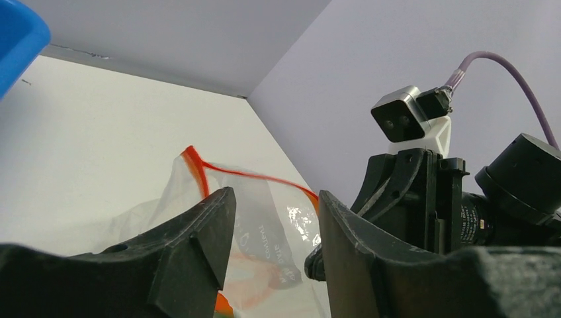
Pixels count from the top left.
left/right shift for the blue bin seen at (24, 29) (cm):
left: 28.0
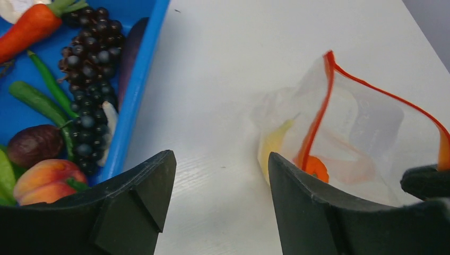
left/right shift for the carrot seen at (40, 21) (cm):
left: 28.5
